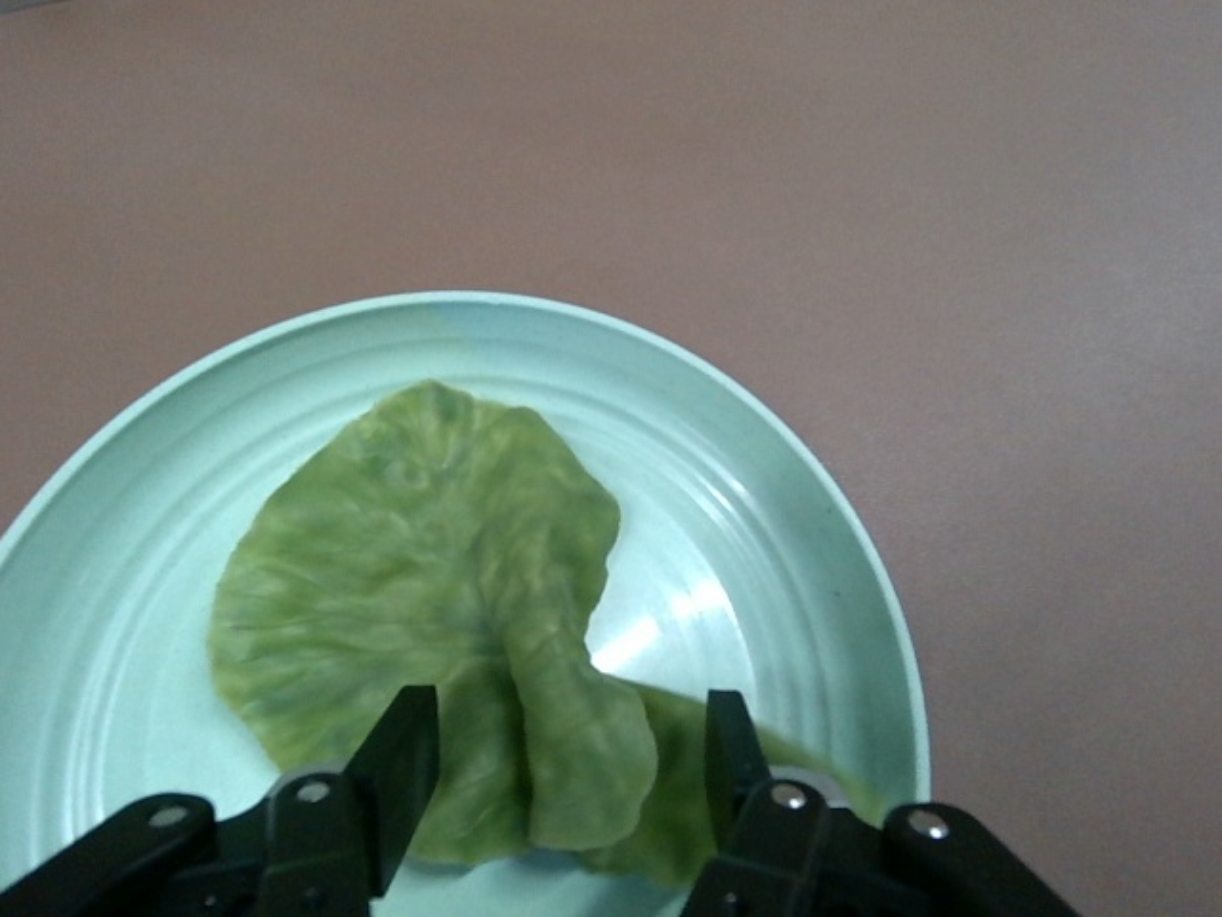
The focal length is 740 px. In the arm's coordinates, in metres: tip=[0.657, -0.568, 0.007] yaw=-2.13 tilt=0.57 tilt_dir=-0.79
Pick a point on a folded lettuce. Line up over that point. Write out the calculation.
Folded lettuce: pixel (424, 595)
Going straight down, the gripper lands at: (570, 746)
Offset right in the image: about -0.033 m
Offset up in the image: about 0.030 m
Image right, in the arm's axes = (cos(yaw), sin(yaw)) = (cos(-2.13), sin(-2.13)) = (-0.531, -0.848)
Image up, in the arm's axes = (-sin(yaw), cos(yaw)) = (0.848, -0.531)
Move = offset right * image right + offset up * image up = -0.033 * (-0.531, -0.848) + 0.030 * (0.848, -0.531) = (0.043, 0.012) m
Target = tip + move = (0.657, -0.568) + (0.043, 0.012) = (0.700, -0.556) m
Length of the move = sqrt(0.043^2 + 0.012^2) = 0.045 m
Lined up already (within 0.02 m)? 0.045 >= 0.02, so no
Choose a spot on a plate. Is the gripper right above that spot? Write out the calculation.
Plate: pixel (802, 518)
Going straight down, the gripper lands at: (570, 746)
Offset right in the image: about 0.051 m
Offset up in the image: about 0.046 m
Image right, in the arm's axes = (cos(yaw), sin(yaw)) = (cos(-2.13), sin(-2.13)) = (-0.531, -0.848)
Image up, in the arm's axes = (-sin(yaw), cos(yaw)) = (0.848, -0.531)
Move = offset right * image right + offset up * image up = 0.051 * (-0.531, -0.848) + 0.046 * (0.848, -0.531) = (0.012, -0.068) m
Target = tip + move = (0.657, -0.568) + (0.012, -0.068) = (0.669, -0.636) m
Length of the move = sqrt(0.012^2 + (-0.068)^2) = 0.069 m
Lined up (within 0.02 m)? 0.069 >= 0.02, so no
